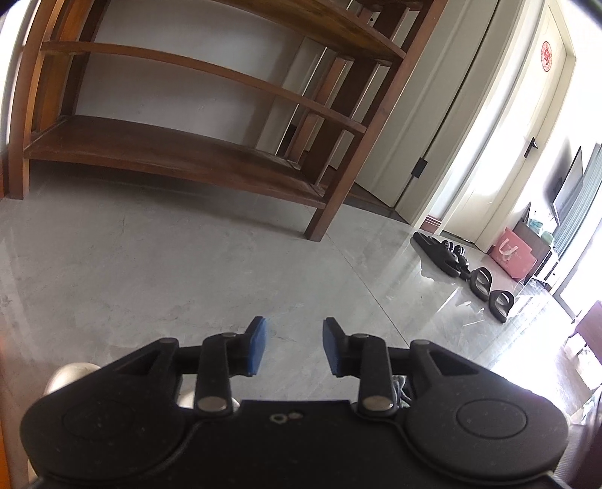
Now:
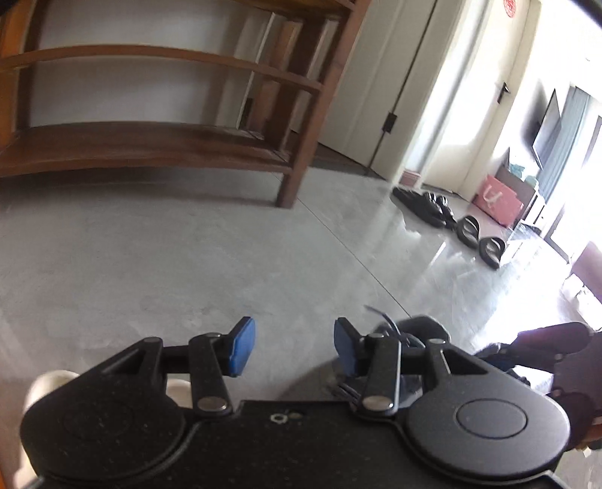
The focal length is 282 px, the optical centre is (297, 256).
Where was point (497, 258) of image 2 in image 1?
[505, 312]
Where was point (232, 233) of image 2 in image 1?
[262, 258]
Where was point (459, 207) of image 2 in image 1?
[475, 258]
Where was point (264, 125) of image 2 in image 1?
[302, 155]
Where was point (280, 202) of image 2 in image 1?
[309, 235]
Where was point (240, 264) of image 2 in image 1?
[268, 289]
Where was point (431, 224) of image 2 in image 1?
[446, 272]
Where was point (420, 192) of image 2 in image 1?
[440, 239]
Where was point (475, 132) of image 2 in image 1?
[499, 184]
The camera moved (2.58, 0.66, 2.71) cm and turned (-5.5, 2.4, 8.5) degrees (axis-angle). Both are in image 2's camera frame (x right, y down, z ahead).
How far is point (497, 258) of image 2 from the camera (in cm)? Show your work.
Match in image 1: (505, 312)
Lens distortion: too large to triangulate
Estimated depth ~ 87.2 cm
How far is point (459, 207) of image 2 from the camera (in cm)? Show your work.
Match in image 1: (475, 258)
Lens distortion: too large to triangulate
Estimated depth ~ 151.5 cm
